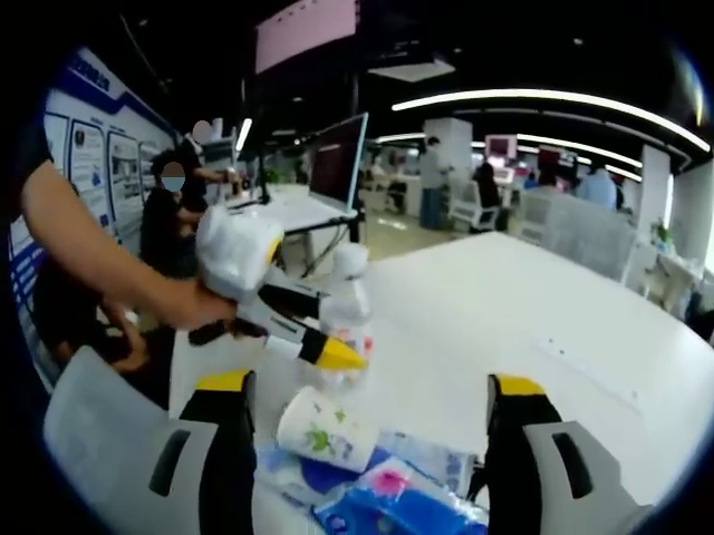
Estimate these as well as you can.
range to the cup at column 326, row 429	0.168 meters
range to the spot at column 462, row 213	2.696 meters
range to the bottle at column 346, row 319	0.216 meters
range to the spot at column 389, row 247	2.924 meters
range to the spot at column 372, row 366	0.324 meters
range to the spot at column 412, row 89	3.751 meters
